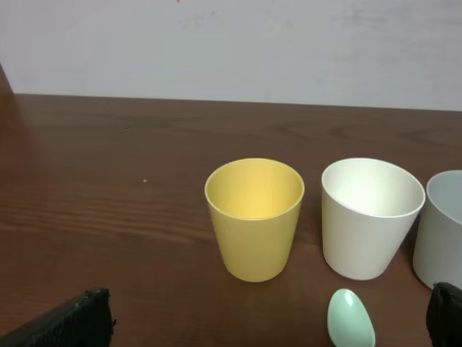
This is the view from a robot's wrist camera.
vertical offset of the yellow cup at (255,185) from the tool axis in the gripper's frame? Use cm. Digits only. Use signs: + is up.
-5.7
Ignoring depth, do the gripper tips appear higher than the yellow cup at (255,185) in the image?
no
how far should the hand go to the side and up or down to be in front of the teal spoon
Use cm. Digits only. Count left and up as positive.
-6.5, -12.7
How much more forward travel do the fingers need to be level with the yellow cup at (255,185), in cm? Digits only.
19.2
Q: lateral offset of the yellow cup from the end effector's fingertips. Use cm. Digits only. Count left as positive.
+0.7
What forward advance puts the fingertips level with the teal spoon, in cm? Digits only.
9.3
